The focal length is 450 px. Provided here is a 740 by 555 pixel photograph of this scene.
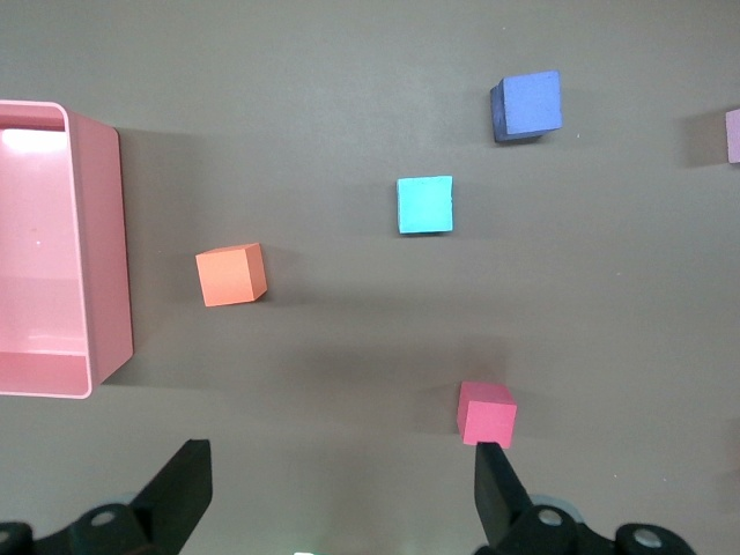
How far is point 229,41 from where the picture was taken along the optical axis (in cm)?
52.3

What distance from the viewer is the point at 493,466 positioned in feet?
0.428

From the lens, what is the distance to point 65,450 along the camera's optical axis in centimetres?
63.7

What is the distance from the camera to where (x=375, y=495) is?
24.98 inches

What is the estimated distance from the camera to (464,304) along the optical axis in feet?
1.892

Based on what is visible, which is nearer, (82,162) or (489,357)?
(82,162)

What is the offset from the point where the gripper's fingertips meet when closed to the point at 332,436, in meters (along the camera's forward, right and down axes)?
(0.454, -0.047, 0.151)

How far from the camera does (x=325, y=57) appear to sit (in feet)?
1.718

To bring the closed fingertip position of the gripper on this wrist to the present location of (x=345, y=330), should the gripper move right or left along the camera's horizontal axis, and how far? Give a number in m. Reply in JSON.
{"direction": "left", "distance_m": 0.027}

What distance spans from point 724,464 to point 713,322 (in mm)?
205

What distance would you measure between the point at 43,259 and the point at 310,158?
374 mm

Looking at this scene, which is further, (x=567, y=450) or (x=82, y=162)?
(x=567, y=450)

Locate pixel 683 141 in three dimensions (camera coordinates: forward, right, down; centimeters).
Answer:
(52.9, 37.0, -16.8)

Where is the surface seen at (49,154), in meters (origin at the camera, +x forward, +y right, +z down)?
(0.552, -0.403, -0.159)

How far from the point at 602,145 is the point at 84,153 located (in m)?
0.588

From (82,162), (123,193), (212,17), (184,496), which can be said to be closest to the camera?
(184,496)

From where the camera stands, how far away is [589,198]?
545 mm

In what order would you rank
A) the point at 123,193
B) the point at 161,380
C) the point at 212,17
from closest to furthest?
the point at 212,17
the point at 123,193
the point at 161,380

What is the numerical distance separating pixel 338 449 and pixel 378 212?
1.084 feet

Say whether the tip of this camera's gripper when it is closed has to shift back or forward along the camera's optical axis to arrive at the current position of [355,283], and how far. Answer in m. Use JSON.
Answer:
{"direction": "forward", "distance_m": 0.412}

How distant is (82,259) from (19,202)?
17.9 centimetres

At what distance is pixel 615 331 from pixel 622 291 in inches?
2.06

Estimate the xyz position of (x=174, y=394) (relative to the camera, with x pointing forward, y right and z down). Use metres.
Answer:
(0.615, -0.275, 0.155)

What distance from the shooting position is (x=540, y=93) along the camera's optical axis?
468 millimetres

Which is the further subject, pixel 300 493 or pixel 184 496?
pixel 300 493

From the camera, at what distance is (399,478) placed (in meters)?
0.628

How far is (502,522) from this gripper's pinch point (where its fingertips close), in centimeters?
6.4
